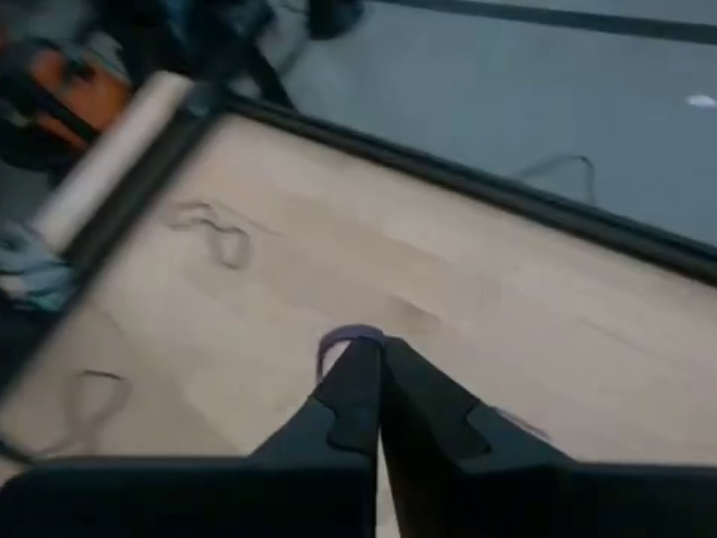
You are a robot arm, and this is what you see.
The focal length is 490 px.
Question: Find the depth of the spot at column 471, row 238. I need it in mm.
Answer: 424 mm

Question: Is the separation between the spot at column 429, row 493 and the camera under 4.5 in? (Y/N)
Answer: Y

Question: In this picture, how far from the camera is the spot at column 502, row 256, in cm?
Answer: 40.7 cm

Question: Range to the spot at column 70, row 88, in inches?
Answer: 64.7 in

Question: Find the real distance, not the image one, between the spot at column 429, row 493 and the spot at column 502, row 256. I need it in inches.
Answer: 14.1 in

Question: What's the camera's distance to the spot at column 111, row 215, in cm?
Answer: 58.7 cm

